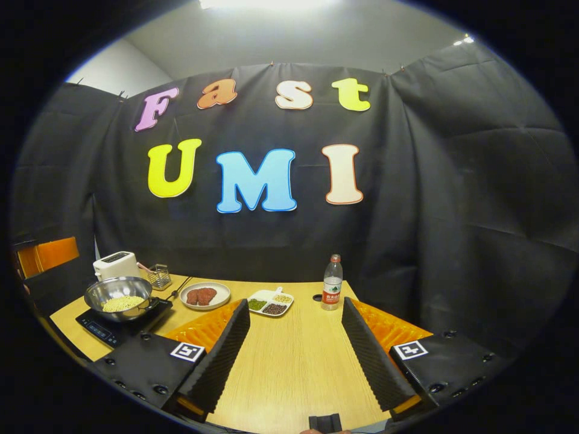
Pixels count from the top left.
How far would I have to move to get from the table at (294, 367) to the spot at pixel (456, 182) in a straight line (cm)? 87.0 cm or so.
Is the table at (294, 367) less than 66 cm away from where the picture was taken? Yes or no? Yes
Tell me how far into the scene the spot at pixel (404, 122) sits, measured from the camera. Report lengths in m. The spot at pixel (404, 122) sits about 0.742 m away.
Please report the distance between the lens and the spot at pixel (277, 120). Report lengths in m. Around 0.803 m.
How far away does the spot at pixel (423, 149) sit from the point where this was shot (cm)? The camera is 67.5 cm from the spot at pixel (423, 149).
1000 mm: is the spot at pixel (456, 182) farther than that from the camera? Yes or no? No
